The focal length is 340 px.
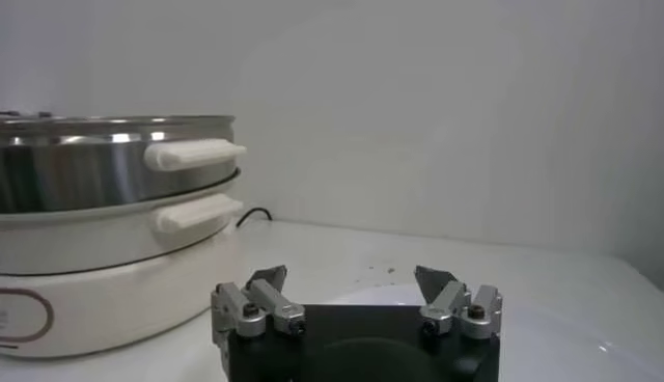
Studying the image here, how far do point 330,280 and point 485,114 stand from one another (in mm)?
357

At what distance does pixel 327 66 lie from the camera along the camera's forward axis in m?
0.615

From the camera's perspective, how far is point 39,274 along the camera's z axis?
0.955 ft

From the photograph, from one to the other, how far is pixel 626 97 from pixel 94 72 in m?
1.044

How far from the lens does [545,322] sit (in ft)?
1.174

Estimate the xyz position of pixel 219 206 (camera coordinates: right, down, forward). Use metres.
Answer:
(-0.121, 0.014, 0.353)

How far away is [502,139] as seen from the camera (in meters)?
0.542

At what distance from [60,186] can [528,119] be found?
589mm

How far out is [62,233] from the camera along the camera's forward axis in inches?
11.14

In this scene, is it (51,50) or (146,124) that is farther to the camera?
(51,50)

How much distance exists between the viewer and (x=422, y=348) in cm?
13.7

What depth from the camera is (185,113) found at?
2.432ft

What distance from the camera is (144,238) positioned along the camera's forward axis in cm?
31.6

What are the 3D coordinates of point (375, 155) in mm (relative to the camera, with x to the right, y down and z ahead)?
(71, -68, 621)

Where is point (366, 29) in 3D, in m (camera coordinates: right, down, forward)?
(0.053, -0.278, 0.577)

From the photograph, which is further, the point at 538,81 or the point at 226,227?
the point at 538,81

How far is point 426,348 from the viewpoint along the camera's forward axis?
137mm

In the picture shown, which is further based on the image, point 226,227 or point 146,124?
point 226,227

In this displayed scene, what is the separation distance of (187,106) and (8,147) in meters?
0.507

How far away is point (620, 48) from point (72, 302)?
71.4cm

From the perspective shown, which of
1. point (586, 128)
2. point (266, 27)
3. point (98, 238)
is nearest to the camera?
point (98, 238)

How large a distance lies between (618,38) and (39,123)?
2.203 feet

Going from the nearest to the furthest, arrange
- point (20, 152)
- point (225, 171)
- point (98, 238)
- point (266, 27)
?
point (20, 152) < point (98, 238) < point (225, 171) < point (266, 27)
